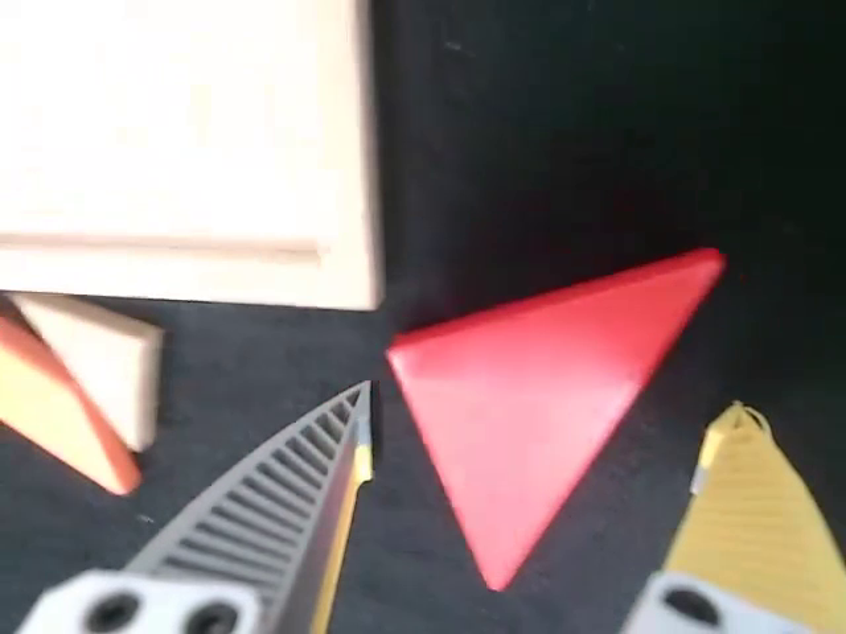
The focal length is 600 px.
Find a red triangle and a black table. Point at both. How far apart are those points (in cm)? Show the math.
Red triangle: at (555, 349), depth ≈ 12.5 cm
Black table: at (595, 132), depth ≈ 11.2 cm
Offset across the image ≈ 4.1 cm
Depth offset = 12.5 - 11.2 = 1.3 cm
Distance = √(offset across the image² + depth offset²) = √(4.1² + 1.3²) = 4.3 cm
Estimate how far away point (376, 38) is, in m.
0.115
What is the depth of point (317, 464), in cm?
10.5
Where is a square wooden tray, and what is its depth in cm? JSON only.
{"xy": [346, 198], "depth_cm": 12.1}
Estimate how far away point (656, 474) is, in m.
0.137
